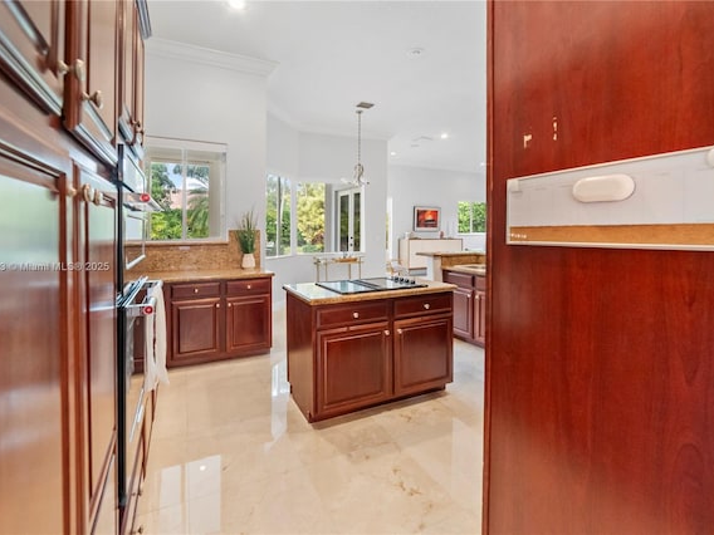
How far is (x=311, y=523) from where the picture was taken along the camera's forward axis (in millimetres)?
1792

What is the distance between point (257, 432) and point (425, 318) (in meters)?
1.48

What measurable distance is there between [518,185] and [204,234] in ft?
13.0

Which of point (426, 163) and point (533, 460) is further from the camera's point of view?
point (426, 163)

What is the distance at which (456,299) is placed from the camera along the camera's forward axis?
4.69 meters

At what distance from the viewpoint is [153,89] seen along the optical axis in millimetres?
3988

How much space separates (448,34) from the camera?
383 centimetres

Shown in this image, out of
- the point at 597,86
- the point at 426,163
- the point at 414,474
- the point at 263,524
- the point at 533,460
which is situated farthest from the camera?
the point at 426,163

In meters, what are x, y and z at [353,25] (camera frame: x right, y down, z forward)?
(-0.03, -2.31, 3.65)

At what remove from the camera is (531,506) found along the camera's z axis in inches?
43.7

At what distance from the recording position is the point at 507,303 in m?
1.19

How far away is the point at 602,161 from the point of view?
0.91m

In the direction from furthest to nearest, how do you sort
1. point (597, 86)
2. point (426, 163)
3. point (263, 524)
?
point (426, 163), point (263, 524), point (597, 86)

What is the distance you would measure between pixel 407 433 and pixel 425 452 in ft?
0.75

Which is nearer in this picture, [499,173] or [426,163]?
[499,173]

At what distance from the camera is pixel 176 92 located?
4.09 m

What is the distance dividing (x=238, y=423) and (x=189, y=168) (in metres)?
2.94

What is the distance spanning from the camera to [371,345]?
9.16 ft

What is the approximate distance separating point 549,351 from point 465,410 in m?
2.13

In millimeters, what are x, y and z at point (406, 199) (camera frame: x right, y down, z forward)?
(1493, -2064, 11527)

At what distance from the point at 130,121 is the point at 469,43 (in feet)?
11.6

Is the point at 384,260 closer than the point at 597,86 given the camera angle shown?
No

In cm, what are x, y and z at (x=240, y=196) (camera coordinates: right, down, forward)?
(-137, -84, 447)
